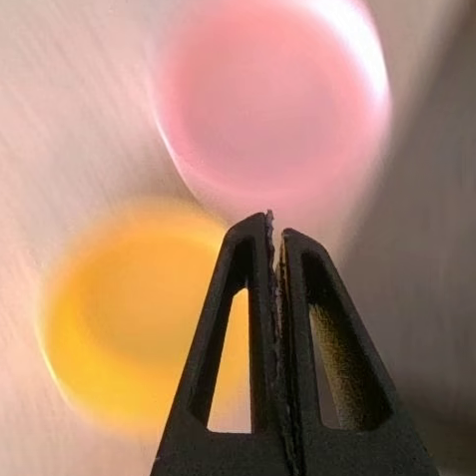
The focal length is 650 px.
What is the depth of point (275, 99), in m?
0.383
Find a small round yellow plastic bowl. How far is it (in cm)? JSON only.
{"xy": [127, 286], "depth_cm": 38.2}
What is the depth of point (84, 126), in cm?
36.5
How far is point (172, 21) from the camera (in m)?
0.363
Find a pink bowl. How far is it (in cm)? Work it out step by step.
Pixel: (272, 92)
Endpoints: (154, 88), (388, 88)
Apparent size = 388 − 154 = 234 px
Real size ≈ 14.3 cm
Distance from the camera = focal length × real size ÷ apparent size = 650 × 14.3 ÷ 234 = 39.7 cm
